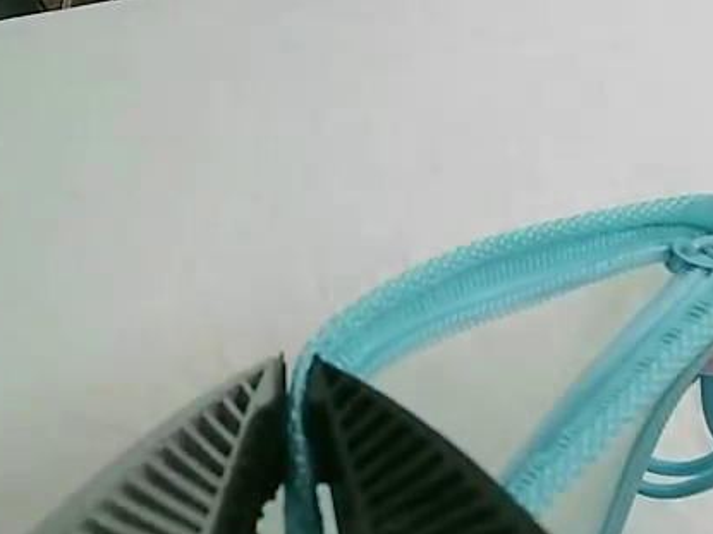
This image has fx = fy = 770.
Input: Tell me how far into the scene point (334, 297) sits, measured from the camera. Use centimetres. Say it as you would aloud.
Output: thirty-five centimetres
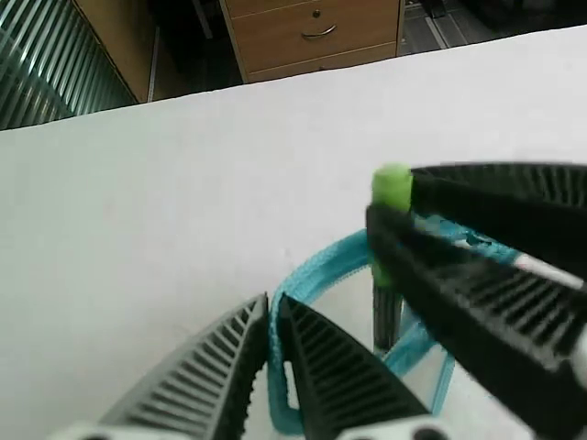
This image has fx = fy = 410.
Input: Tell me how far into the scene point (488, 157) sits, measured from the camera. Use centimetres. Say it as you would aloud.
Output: thirty-seven centimetres
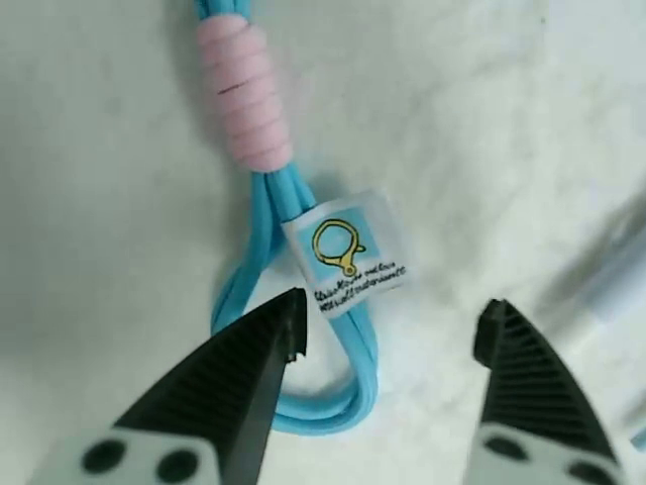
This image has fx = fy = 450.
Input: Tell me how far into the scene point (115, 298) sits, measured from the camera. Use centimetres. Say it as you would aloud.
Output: thirteen centimetres
